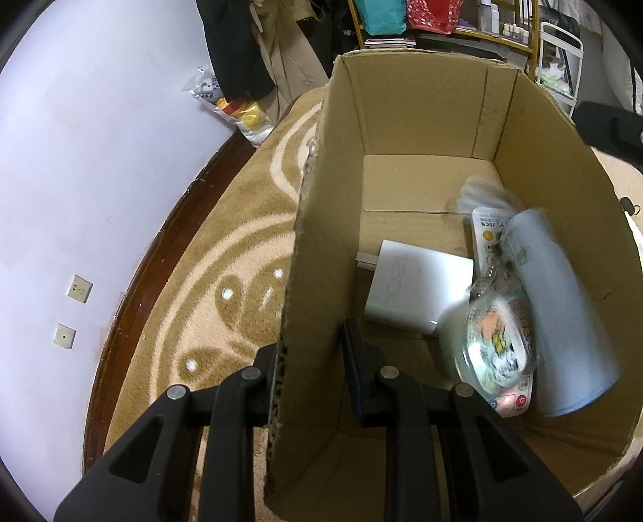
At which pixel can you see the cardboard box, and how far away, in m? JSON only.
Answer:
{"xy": [418, 121], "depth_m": 0.171}

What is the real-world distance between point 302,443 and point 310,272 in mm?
67

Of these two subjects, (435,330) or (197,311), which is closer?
(435,330)

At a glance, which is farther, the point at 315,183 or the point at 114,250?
the point at 114,250

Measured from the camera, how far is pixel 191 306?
223 mm

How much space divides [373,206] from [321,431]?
16.5cm

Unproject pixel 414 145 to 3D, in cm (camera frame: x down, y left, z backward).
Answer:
(-10.7, -8.9, -19.8)

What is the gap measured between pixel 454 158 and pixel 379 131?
0.078 meters

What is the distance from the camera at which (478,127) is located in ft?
0.515

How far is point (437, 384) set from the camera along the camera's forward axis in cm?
12.9

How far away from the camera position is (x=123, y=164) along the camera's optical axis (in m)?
0.625

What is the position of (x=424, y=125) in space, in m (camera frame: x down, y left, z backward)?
(-0.117, -0.091, -0.174)

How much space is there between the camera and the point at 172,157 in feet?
2.620

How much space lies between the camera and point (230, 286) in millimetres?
221

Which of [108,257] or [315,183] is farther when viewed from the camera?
[108,257]

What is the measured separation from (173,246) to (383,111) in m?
1.005

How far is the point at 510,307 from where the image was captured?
0.113 meters

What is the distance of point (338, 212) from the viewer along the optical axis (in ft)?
0.391
